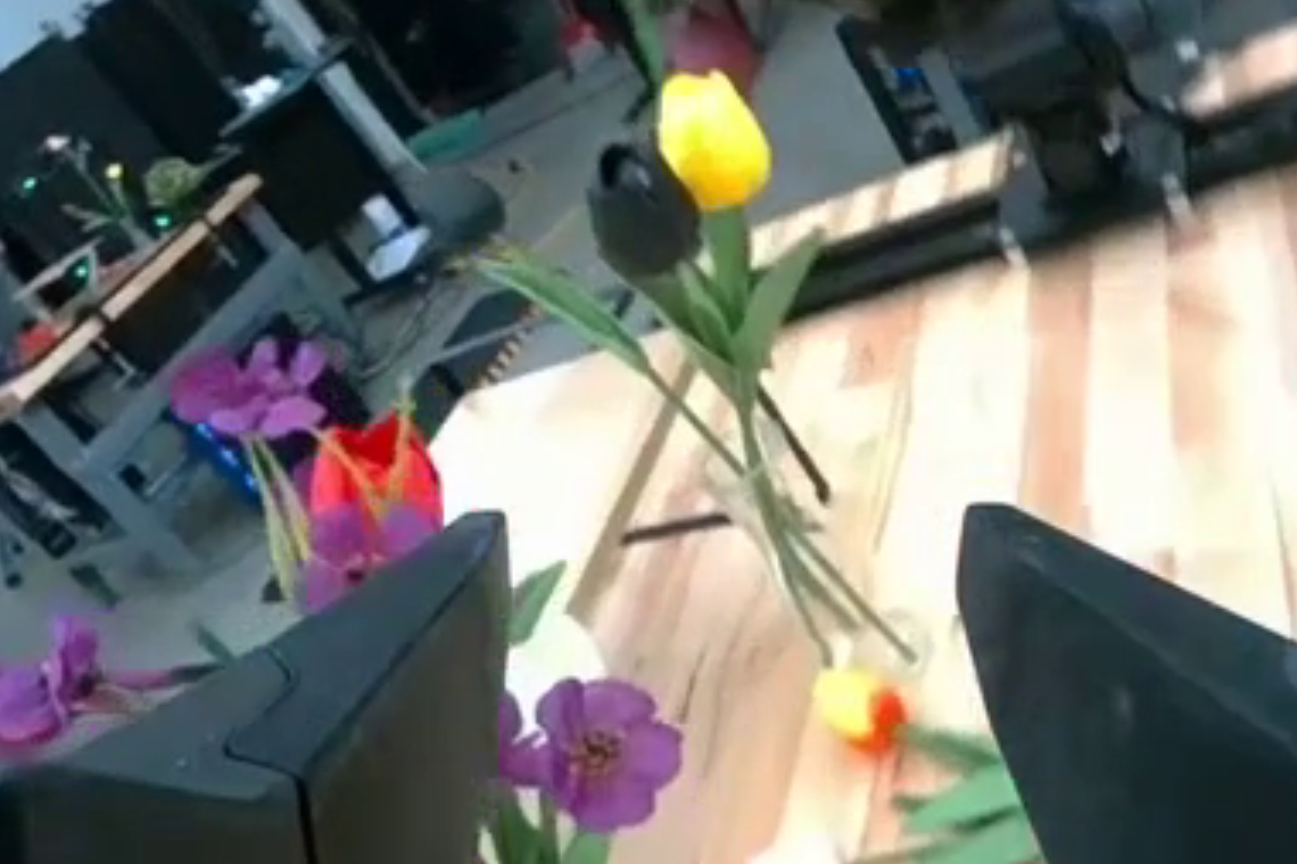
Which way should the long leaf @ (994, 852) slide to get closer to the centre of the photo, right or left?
left
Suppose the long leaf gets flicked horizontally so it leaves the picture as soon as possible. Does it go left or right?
right
